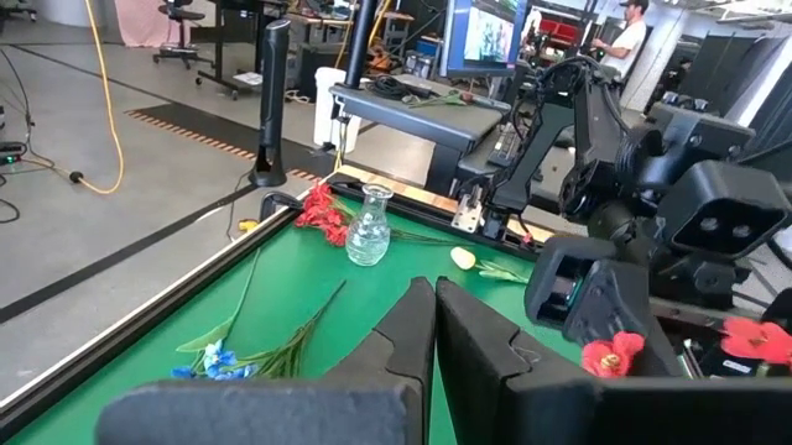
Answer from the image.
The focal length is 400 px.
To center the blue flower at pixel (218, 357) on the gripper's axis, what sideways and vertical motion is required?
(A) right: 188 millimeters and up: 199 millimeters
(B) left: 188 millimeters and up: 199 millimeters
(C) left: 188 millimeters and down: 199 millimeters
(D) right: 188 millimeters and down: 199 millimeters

C

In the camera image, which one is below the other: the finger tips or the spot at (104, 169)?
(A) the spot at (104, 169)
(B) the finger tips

B

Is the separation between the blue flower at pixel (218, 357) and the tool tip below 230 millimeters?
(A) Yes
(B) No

B

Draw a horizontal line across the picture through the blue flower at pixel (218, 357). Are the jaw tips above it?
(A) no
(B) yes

B

